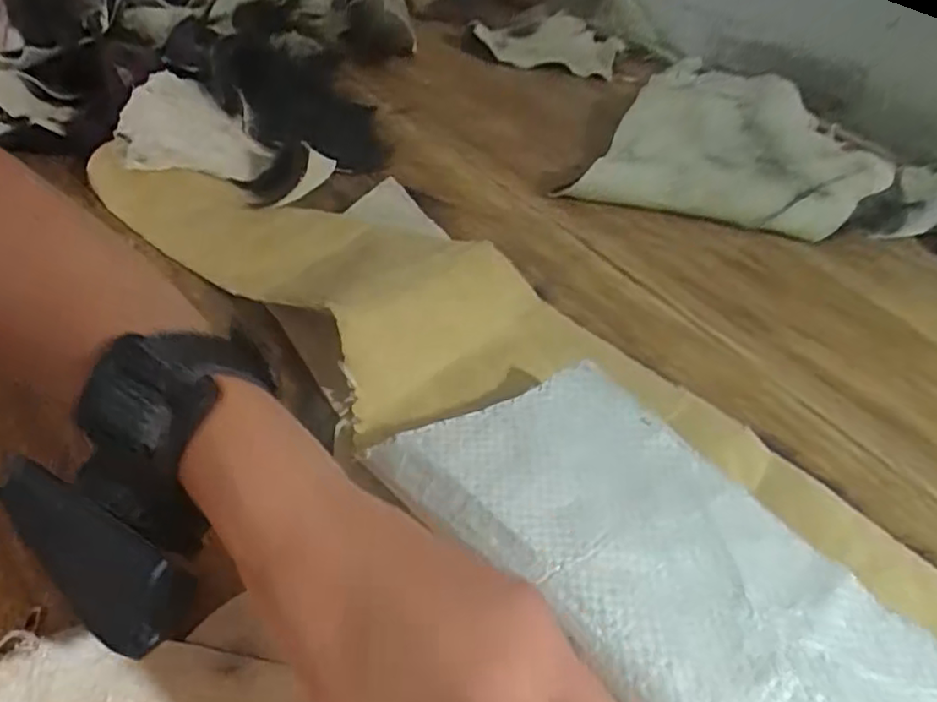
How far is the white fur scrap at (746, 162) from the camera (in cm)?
47.8
